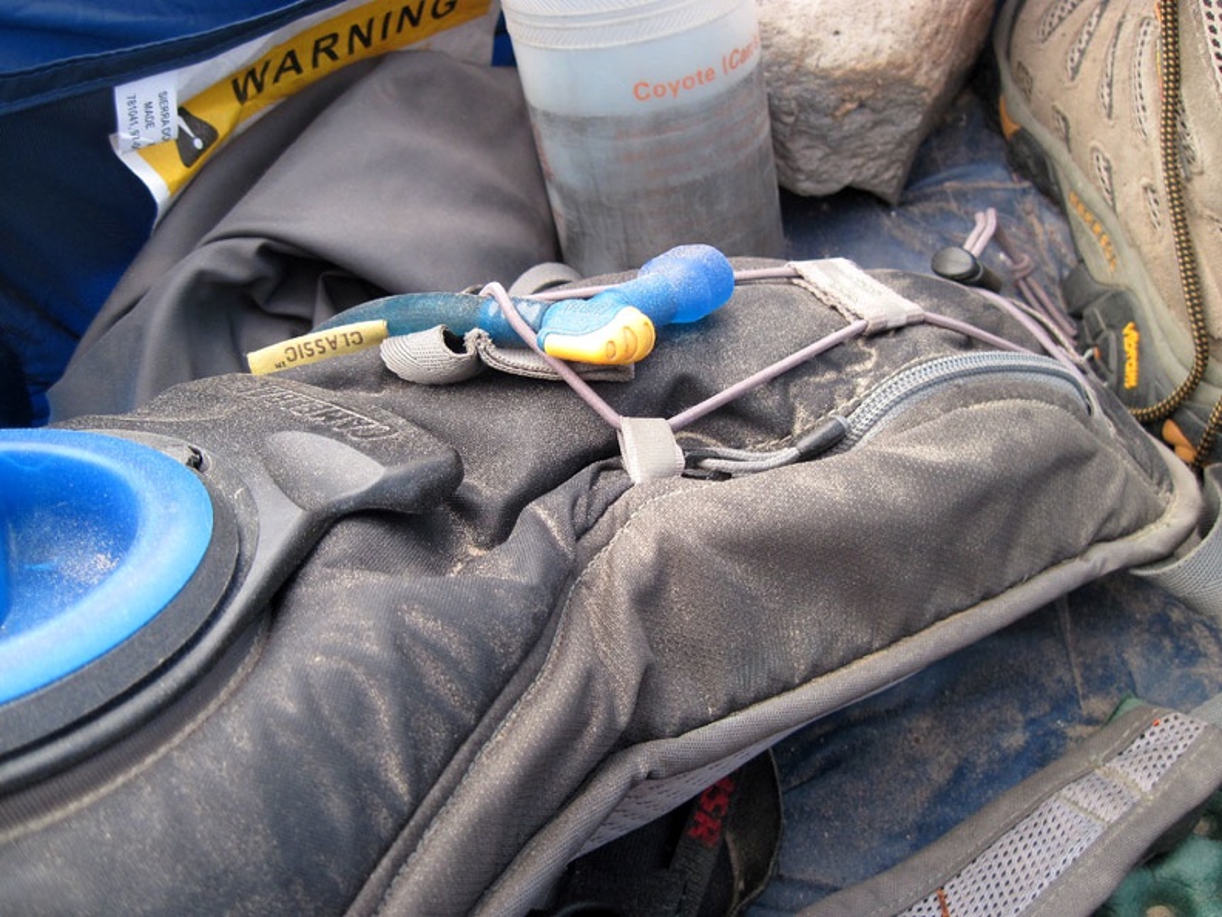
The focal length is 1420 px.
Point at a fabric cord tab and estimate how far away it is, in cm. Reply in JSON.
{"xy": [857, 294], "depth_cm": 52.8}
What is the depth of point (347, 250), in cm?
60.0
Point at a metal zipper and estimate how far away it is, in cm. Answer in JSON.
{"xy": [945, 374], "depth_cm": 49.5}
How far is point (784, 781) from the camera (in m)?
0.538
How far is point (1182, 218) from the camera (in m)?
0.578
